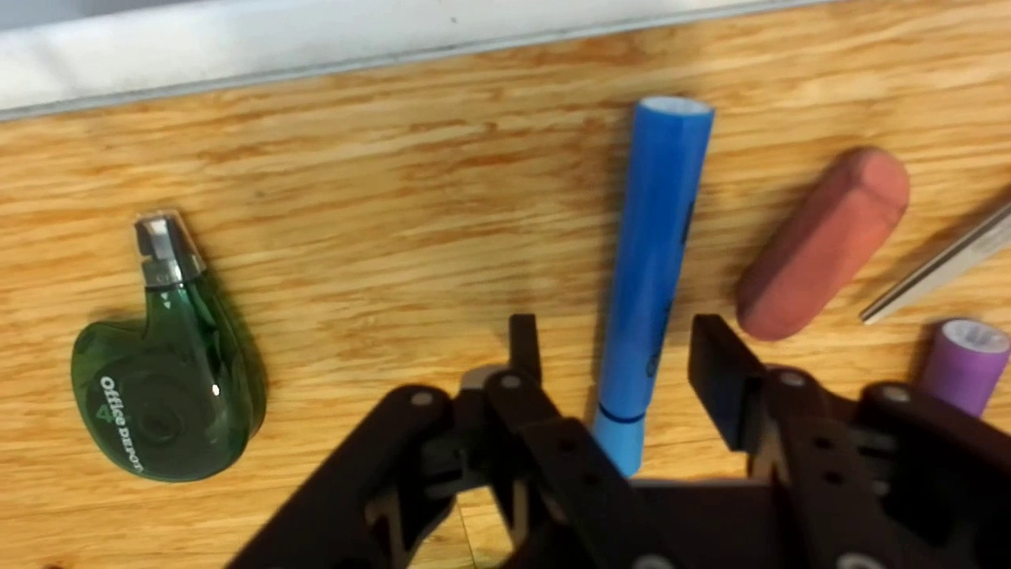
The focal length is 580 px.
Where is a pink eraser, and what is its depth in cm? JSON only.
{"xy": [826, 245], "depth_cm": 14.9}
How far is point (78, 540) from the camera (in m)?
0.223
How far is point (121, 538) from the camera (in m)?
0.222
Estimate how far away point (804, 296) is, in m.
0.155
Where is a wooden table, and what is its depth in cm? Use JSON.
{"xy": [379, 316], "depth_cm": 17.2}
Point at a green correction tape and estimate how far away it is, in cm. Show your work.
Position in the image: (167, 386)
Edge pixels: (76, 404), (232, 315)
Apparent span = √((232 - 76)² + (404 - 315)²) = 180 px
Actual span ≈ 5.3 cm
Depth = focal length · actual span / apparent span = 580 · 5.3 / 180 = 17.1 cm
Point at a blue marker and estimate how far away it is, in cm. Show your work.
Position in the image: (655, 260)
Edge pixels: (612, 278), (675, 291)
Apparent span = √((675 - 612)² + (291 - 278)²) = 64 px
Actual span ≈ 1.7 cm
Depth = focal length · actual span / apparent span = 580 · 1.7 / 64 = 15.4 cm
